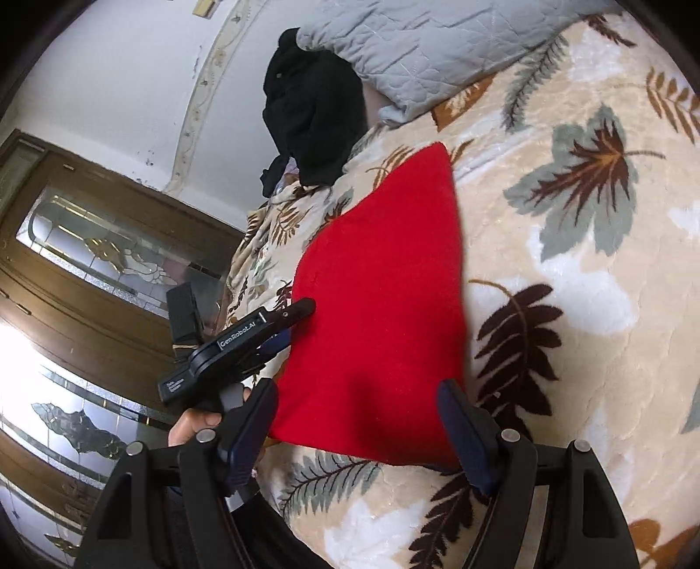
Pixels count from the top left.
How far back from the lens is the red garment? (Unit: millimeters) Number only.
214

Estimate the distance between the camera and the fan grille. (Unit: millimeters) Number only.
no fan grille visible

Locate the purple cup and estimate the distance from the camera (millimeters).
no purple cup in this image

